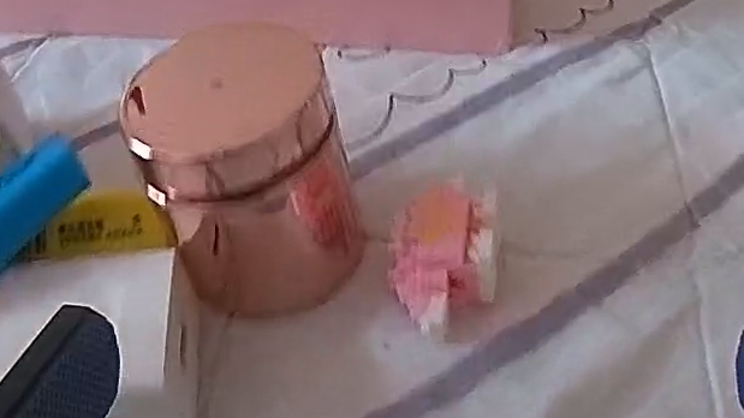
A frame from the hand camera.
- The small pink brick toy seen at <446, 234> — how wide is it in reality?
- Around 23 millimetres
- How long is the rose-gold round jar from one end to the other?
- Around 66 millimetres
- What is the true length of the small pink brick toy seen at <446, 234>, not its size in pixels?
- Around 34 millimetres
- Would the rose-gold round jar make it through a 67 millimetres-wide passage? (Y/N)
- Y
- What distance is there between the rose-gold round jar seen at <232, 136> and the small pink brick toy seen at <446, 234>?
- Around 50 millimetres
